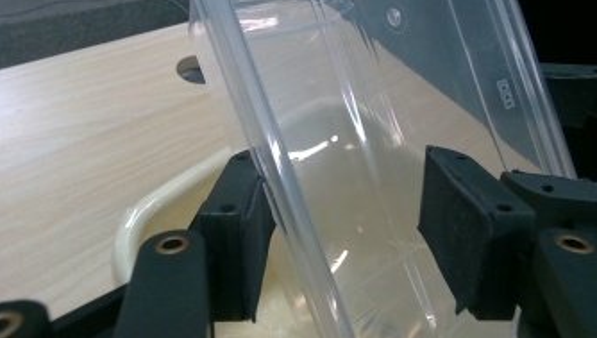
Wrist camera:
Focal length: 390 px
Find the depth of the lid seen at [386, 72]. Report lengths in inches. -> 7.1in
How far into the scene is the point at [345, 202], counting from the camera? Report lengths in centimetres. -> 18.0cm
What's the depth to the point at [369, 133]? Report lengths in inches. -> 7.2in
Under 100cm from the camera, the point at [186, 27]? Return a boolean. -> True
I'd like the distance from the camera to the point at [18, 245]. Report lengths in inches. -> 11.5in
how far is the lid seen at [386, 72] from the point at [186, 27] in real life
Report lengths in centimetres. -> 37.7cm
